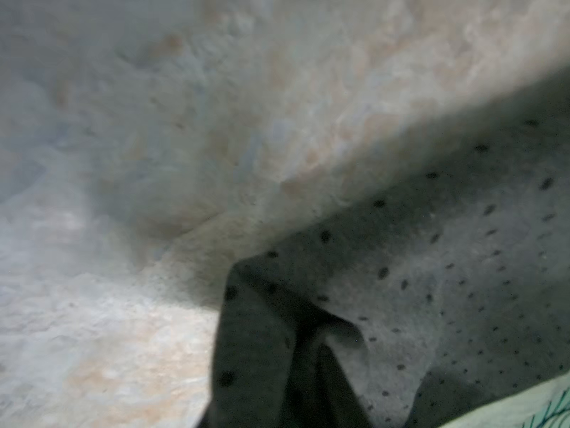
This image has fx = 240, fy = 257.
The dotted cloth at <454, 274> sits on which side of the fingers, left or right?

right

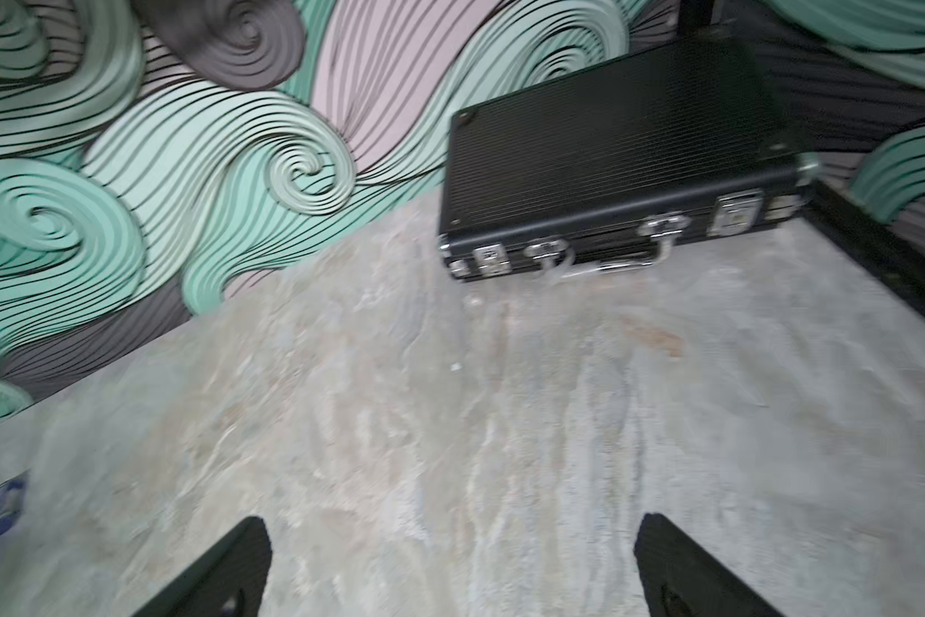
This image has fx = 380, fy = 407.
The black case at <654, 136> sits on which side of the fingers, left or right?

right

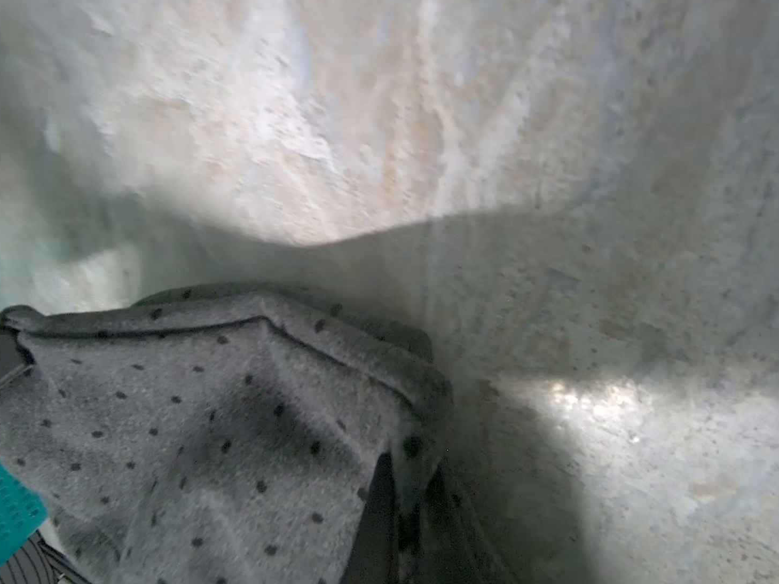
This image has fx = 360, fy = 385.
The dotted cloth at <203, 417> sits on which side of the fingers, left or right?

left

